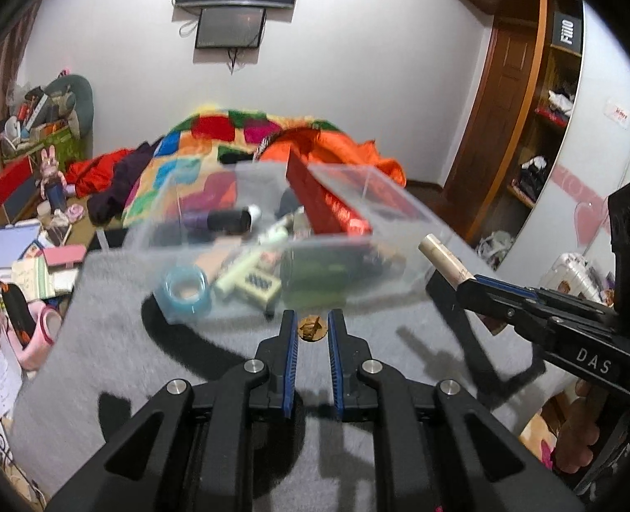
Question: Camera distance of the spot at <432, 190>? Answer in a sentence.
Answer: The distance between the lens and the spot at <432, 190> is 237.0 centimetres.

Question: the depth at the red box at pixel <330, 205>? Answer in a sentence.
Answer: Seen from the camera, the red box at pixel <330, 205> lies at a depth of 23.0 centimetres.

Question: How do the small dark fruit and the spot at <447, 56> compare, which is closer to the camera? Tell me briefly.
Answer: I can't see the small dark fruit here.

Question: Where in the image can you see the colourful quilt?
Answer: <231, 135>

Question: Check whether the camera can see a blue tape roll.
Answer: yep

